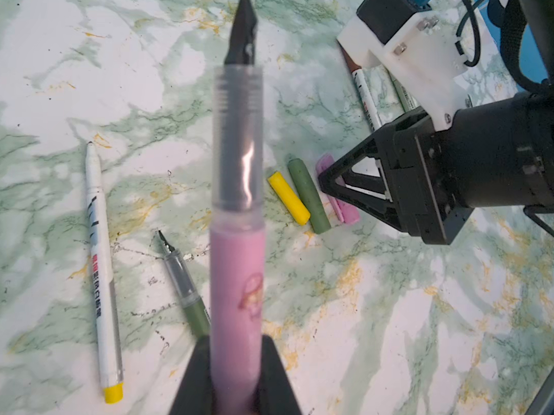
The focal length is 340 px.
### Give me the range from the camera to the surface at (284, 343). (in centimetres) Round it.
Roughly 25 centimetres.

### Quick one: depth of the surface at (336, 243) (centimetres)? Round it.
It's roughly 29 centimetres from the lens.

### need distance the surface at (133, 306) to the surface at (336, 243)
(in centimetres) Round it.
~16 centimetres

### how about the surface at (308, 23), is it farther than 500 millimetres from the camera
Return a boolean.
false

